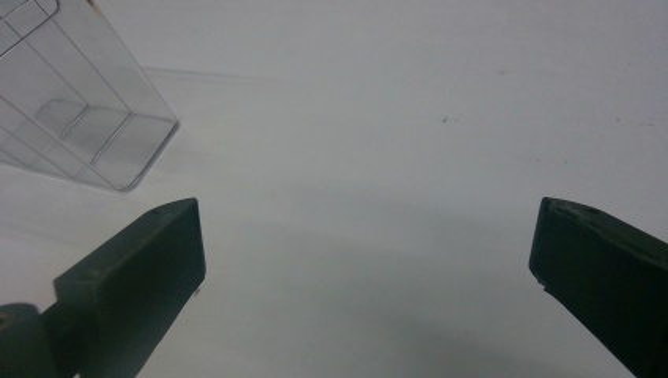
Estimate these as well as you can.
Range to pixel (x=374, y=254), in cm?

The depth is 15.5 centimetres.

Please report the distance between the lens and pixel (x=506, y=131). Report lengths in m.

Roughly 0.182 metres.

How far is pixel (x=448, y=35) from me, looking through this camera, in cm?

The depth is 23.4 centimetres.

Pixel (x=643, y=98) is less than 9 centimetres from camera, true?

No.

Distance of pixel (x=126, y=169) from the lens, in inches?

The depth is 8.0 inches.

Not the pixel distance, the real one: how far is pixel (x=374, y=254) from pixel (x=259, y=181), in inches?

Close to 3.0 inches.

